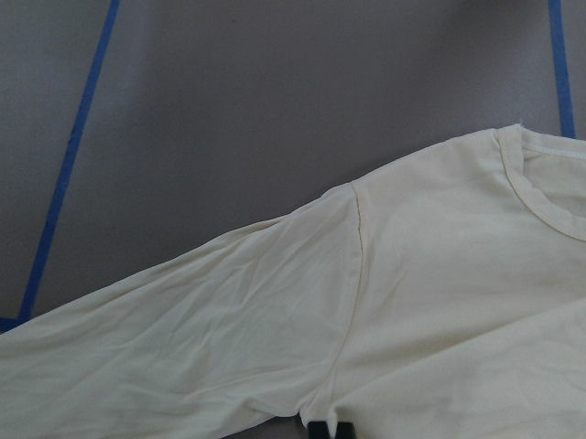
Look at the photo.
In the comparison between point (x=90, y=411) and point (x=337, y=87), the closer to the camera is point (x=90, y=411).
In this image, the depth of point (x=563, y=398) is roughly 25.7 cm.
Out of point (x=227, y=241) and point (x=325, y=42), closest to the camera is point (x=227, y=241).
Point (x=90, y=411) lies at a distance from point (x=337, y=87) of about 30.5 cm.
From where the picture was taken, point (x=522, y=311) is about 28.0 cm away.
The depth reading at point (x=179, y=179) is 34.0 cm.
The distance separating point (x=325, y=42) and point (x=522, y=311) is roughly 26.3 cm.
